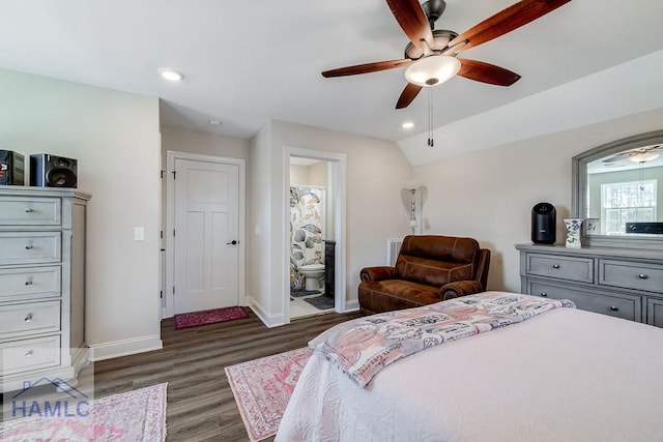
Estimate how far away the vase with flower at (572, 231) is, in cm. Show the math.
Edge pixels: (573, 217), (573, 248)
Actual size ≈ 28.3 cm
Apparent size = 248 - 217 = 31 px
Focal length ≈ 280 px
Distance = focal length · actual size / apparent size = 280 · 28.3 / 31 = 255.6 cm
